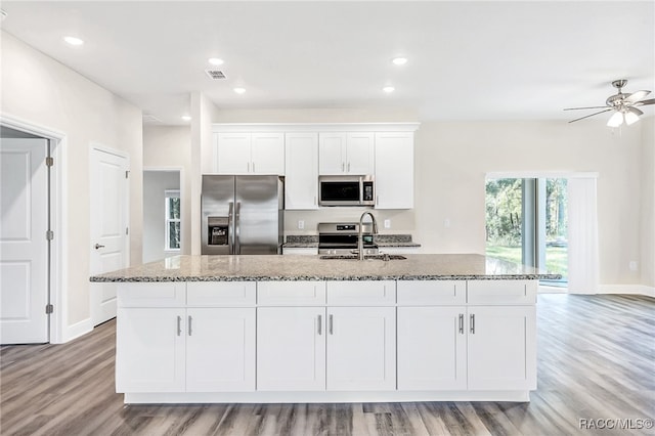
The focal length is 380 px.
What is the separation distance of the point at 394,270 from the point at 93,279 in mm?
1837

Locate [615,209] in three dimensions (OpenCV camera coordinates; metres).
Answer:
(4.52, -0.14, 5.98)

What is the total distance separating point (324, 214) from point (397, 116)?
67.4 inches

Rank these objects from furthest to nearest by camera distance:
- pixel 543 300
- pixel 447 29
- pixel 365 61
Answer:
1. pixel 543 300
2. pixel 365 61
3. pixel 447 29

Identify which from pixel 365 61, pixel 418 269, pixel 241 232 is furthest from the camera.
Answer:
pixel 241 232

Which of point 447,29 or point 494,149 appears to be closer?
point 447,29

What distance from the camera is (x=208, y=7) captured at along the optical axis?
2.71 m

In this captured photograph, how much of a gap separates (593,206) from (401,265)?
194 inches

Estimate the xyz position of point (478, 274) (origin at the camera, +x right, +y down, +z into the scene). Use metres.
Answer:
(0.92, 0.35, 2.32)

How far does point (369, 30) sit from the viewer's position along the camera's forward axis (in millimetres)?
3023

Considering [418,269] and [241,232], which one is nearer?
[418,269]

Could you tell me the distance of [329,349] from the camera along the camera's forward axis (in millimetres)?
2410

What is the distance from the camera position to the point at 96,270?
4.21 m

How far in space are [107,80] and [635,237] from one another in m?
7.63

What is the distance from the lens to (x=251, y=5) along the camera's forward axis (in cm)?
269

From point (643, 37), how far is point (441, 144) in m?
2.94

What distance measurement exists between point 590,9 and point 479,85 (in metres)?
1.57

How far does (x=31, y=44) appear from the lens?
10.7ft

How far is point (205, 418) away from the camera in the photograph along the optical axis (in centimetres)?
230

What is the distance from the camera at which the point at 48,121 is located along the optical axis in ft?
11.6

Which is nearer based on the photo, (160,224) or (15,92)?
(15,92)

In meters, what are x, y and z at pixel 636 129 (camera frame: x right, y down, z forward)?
(4.80, -1.38, 5.93)

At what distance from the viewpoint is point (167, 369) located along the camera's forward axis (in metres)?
2.40
